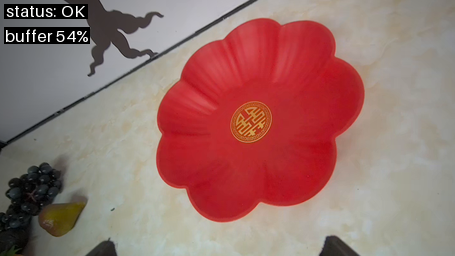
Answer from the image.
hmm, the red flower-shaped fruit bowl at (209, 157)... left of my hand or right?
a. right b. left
b
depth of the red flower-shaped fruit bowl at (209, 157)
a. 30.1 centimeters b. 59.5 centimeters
a
